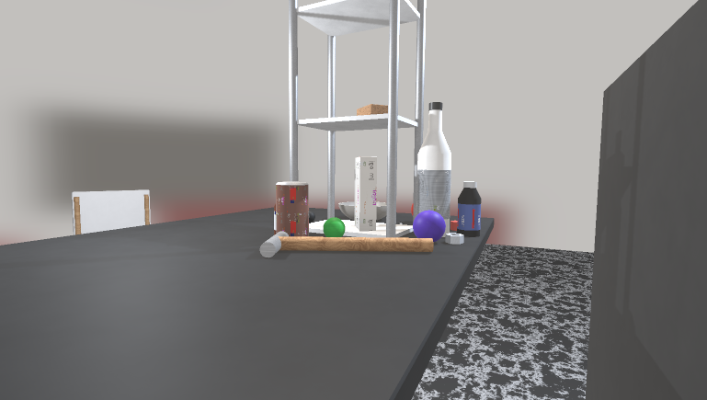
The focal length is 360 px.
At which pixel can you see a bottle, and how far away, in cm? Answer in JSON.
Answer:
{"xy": [434, 169], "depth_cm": 79.7}

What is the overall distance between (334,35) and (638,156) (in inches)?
30.01

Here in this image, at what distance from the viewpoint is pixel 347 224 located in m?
0.93

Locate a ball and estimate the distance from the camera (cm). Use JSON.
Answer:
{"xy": [429, 225], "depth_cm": 71.4}

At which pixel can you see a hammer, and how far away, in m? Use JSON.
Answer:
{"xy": [344, 244], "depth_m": 0.649}

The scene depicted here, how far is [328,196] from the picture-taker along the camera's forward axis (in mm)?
1024

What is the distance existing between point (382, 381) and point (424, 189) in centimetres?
59.3

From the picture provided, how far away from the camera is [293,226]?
0.72 metres

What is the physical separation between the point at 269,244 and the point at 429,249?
0.28 metres

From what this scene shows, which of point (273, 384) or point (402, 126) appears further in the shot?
point (402, 126)

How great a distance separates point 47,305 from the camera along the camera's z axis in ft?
1.28

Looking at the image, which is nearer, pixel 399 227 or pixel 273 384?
pixel 273 384

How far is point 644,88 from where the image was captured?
26.68 inches

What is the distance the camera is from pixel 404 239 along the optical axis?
2.139 ft

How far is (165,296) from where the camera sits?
1.382 ft

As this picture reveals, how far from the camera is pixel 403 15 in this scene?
85.1cm

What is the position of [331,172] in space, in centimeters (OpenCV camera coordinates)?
(-6.1, -7.6, 101.7)

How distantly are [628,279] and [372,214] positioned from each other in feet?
1.77

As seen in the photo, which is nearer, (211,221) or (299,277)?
(299,277)

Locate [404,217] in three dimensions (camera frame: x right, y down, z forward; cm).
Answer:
(16.5, 5.7, 115.9)
